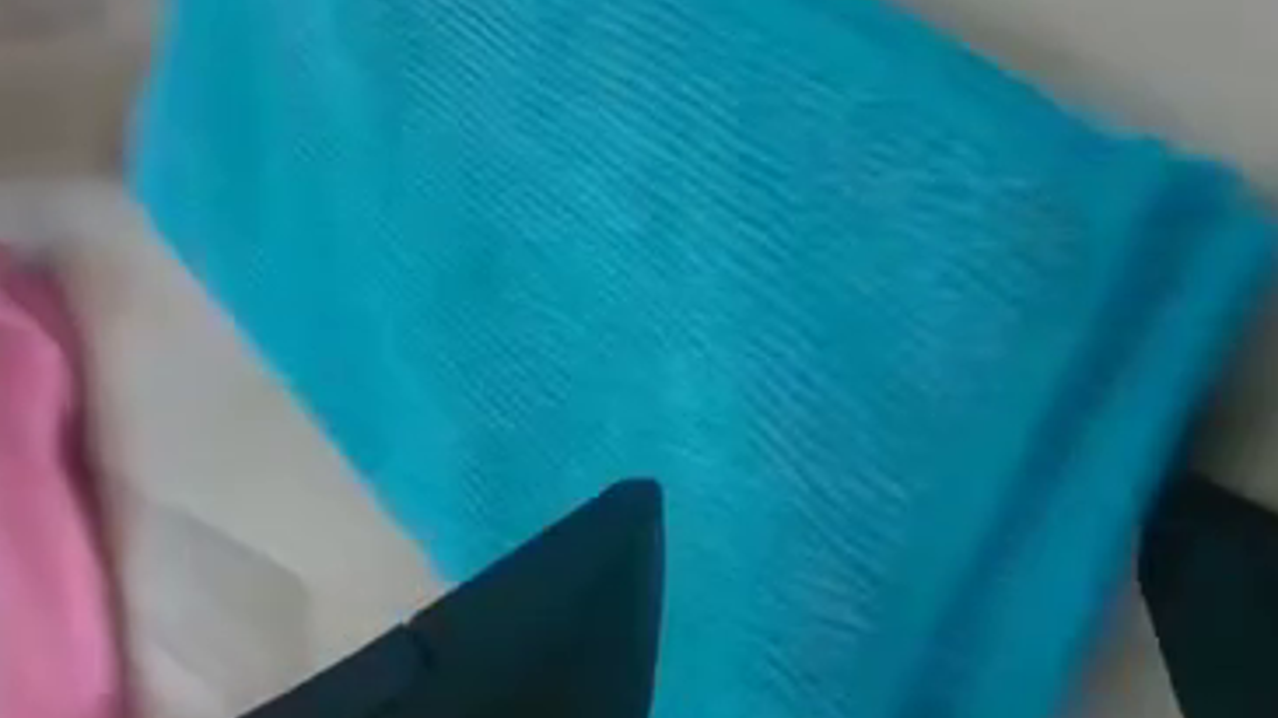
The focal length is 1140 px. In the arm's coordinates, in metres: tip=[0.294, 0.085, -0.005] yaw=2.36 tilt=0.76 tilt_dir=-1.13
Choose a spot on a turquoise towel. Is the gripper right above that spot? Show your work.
Turquoise towel: pixel (621, 215)
Spot straight below the gripper: (933, 506)
Error right in the picture ≈ -0.049 m
Error up in the picture ≈ 0.028 m
Picture right, in the arm's axes = (cos(yaw), sin(yaw)) = (cos(2.36), sin(2.36)) = (-0.710, 0.704)
Picture up, in the arm's axes = (-sin(yaw), cos(yaw)) = (-0.704, -0.710)
Move = error right * picture right + error up * picture up = -0.049 * (-0.710, 0.704) + 0.028 * (-0.704, -0.710) = (0.015, -0.054) m
Goal = tip + move = (0.294, 0.085) + (0.015, -0.054) = (0.309, 0.031) m
Distance to move = sqrt(0.015^2 + (-0.054)^2) = 0.056 m
Lined up (within 0.02 m)? 0.056 >= 0.02, so no
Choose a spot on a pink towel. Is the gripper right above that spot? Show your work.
Pink towel: pixel (43, 663)
Spot straight below the gripper: (933, 506)
Error right in the picture ≈ -0.372 m
Error up in the picture ≈ -0.130 m
Picture right, in the arm's axes = (cos(yaw), sin(yaw)) = (cos(2.36), sin(2.36)) = (-0.710, 0.704)
Picture up, in the arm's axes = (-sin(yaw), cos(yaw)) = (-0.704, -0.710)
Move = error right * picture right + error up * picture up = -0.372 * (-0.710, 0.704) + (-0.130) * (-0.704, -0.710) = (0.356, -0.170) m
Goal = tip + move = (0.294, 0.085) + (0.356, -0.170) = (0.650, -0.085) m
Distance to move = sqrt(0.356^2 + (-0.170)^2) = 0.395 m
Lined up (within 0.02 m)? 0.395 >= 0.02, so no
